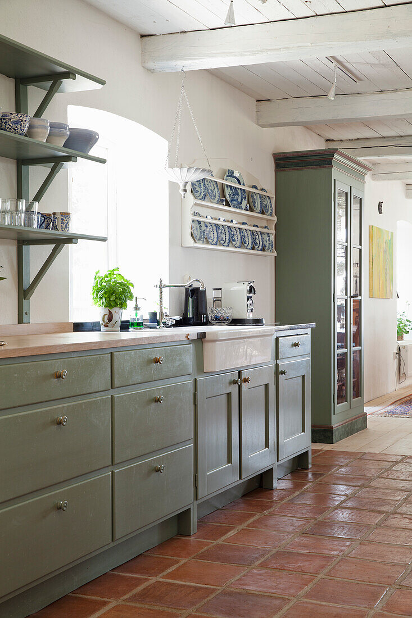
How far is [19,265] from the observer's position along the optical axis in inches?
117

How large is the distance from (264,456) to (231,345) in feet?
2.52

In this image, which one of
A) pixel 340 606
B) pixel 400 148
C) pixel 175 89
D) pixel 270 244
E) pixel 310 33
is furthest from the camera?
pixel 400 148

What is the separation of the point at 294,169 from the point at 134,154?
1.79m

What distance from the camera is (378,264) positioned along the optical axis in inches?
316

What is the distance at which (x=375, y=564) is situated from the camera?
2.71 meters

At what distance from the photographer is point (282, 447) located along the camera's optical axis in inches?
157

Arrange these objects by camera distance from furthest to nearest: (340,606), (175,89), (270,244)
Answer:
(270,244), (175,89), (340,606)

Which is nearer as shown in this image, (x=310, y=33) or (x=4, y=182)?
(x=4, y=182)

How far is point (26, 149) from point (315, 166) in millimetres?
3104

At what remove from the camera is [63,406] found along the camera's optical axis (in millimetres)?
2270

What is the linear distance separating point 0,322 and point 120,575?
1122mm

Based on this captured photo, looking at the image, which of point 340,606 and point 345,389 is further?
point 345,389

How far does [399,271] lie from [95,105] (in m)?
7.54

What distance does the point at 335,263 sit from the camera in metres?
5.45

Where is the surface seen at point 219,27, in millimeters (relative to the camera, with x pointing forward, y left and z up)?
(3734, -74, 1533)

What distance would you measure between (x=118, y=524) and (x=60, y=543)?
34 centimetres

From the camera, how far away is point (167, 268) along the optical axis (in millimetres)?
4117

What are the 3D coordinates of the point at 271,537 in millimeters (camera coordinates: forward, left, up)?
(3039, -289, -1013)

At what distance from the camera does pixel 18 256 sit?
2.97 metres

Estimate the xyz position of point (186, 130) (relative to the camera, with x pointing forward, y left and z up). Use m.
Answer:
(4.32, 0.12, 1.12)

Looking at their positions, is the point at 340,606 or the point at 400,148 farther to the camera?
the point at 400,148

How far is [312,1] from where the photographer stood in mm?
3441
